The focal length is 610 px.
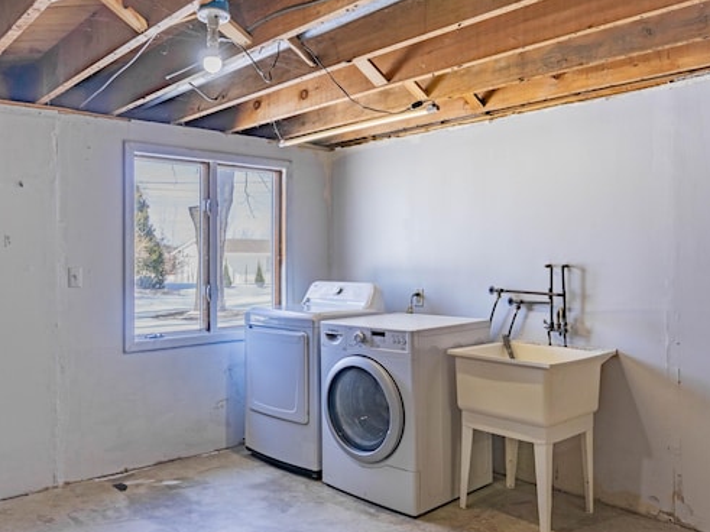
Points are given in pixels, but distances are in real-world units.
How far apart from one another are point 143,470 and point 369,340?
1.61m

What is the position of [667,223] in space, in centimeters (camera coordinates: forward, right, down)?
(307, 151, -21)

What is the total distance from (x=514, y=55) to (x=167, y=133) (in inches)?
82.0

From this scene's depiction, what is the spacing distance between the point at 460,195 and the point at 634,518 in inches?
78.2

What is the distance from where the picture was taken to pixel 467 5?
219 centimetres

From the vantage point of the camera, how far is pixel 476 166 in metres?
3.81

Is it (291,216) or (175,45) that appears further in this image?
(291,216)

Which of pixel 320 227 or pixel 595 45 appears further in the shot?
pixel 320 227

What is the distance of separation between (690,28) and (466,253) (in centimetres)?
176

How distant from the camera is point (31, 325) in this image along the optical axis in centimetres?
317

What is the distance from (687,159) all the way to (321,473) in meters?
2.50

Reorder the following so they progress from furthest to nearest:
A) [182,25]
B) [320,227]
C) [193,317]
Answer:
[320,227] → [193,317] → [182,25]

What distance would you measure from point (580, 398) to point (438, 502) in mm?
886

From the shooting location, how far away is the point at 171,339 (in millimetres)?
3731

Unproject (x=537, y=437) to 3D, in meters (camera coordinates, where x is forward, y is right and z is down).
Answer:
(2.85, 0.83, 0.78)

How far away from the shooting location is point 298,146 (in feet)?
14.6

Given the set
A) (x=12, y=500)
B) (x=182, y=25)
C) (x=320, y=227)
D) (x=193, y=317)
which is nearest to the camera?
(x=182, y=25)

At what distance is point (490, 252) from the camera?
3.74 metres

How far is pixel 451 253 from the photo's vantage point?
3.94 meters

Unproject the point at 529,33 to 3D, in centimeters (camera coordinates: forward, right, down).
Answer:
(244, 69, -92)

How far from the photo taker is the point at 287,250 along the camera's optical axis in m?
4.40

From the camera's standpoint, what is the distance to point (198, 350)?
12.7 feet

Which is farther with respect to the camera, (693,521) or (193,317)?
(193,317)
